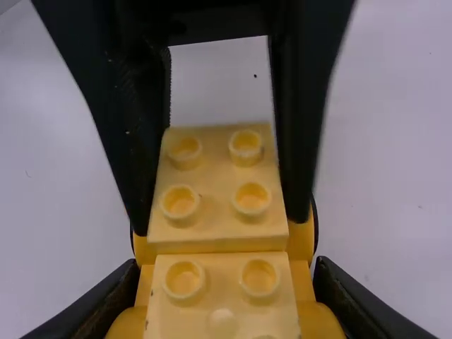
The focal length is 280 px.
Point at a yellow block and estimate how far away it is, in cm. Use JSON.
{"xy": [223, 296], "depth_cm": 6.1}
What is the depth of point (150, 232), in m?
0.07
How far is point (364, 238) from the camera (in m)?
0.11
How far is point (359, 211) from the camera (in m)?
0.12
